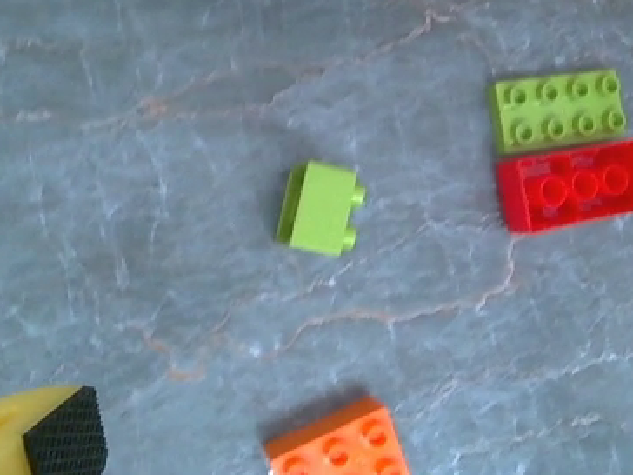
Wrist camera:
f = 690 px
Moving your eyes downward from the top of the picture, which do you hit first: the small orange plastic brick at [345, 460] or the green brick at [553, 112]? the green brick
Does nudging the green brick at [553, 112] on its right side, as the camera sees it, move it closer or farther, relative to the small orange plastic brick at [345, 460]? closer
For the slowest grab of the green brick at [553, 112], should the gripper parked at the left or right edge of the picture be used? left
